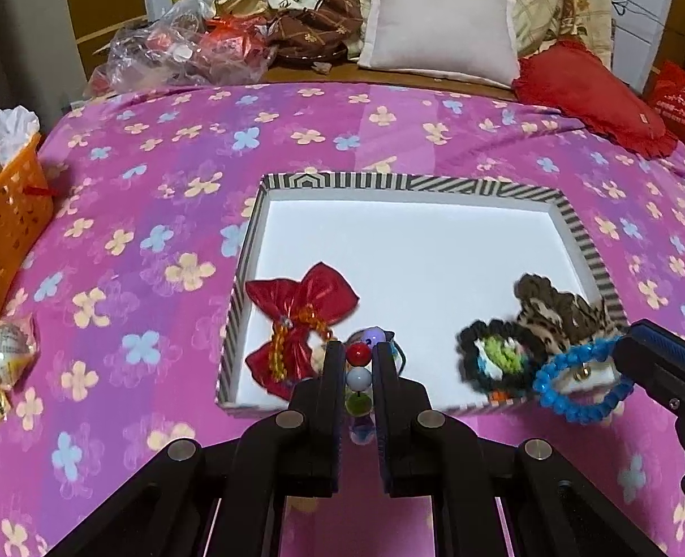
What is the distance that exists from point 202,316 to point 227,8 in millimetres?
848

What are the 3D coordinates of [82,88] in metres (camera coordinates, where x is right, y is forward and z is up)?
(-0.997, 0.899, 0.707)

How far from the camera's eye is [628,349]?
105 mm

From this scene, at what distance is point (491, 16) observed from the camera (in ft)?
2.14

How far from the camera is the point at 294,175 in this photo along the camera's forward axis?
331mm

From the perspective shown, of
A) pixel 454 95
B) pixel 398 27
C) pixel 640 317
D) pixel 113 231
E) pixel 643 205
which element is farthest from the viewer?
pixel 398 27

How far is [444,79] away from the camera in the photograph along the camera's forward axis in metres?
0.70

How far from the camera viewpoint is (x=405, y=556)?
0.17 meters

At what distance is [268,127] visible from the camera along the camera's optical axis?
0.46 metres

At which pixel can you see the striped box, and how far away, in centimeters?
(581, 232), 29.8 centimeters

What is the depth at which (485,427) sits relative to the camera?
223mm

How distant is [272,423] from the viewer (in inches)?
3.07

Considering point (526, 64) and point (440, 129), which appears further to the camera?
point (526, 64)

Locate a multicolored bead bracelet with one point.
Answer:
(359,379)

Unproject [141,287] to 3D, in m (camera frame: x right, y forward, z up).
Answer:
(-0.187, 0.285, -0.009)

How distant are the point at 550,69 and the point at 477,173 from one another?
52.1 centimetres

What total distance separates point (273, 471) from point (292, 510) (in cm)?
16.9

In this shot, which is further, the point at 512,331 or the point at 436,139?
the point at 436,139

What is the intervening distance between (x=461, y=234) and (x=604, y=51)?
36.69 inches
